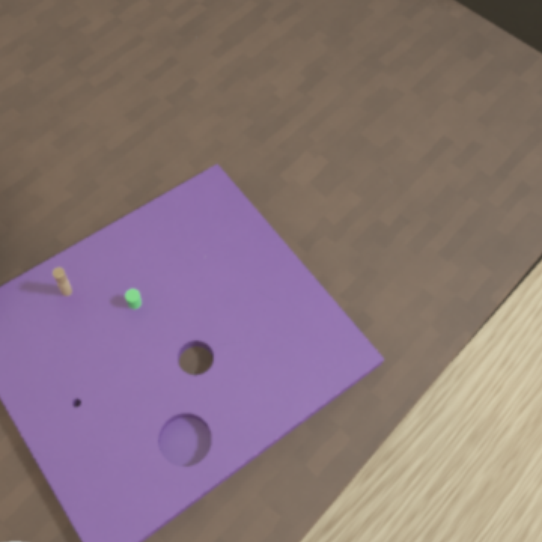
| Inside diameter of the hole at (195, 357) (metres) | 0.024 m |
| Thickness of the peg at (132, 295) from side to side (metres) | 0.009 m |
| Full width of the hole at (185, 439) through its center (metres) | 0.034 m |
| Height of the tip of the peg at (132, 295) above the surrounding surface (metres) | 0.012 m |
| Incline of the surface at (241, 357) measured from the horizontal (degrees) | 0° |
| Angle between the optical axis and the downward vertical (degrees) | 27° |
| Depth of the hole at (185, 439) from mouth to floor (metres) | 0.010 m |
